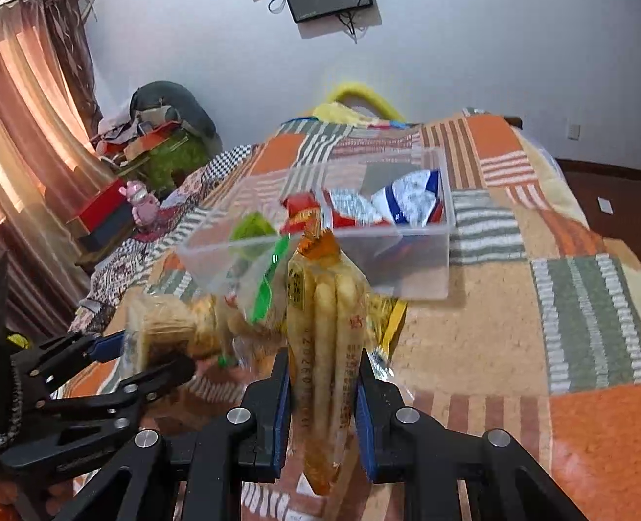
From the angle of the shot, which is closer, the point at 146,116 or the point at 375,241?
the point at 375,241

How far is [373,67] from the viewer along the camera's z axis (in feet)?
4.242

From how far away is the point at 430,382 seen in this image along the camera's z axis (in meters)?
0.176

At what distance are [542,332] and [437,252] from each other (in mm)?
100

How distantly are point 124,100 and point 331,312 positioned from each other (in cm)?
240.1

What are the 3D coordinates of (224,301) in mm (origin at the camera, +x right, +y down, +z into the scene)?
(-62, 26, 188)

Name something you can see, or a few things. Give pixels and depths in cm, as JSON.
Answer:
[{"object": "bin", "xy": [425, 265], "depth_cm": 21.2}, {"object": "orange wafer pack", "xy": [325, 332], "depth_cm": 8.2}]

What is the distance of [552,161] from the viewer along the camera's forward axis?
1.498 feet

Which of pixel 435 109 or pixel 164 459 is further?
pixel 435 109

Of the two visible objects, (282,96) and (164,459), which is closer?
(164,459)

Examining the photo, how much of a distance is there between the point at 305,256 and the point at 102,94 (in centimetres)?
250.3

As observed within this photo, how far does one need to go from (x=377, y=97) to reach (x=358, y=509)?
1627 millimetres

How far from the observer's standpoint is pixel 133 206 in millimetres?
1032

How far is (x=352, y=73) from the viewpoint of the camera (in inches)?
52.89

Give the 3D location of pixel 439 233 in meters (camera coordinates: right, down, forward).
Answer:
(0.078, -0.018, 0.188)

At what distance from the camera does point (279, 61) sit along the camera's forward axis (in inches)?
53.66

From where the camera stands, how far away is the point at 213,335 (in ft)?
0.582

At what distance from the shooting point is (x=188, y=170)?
1.640 m
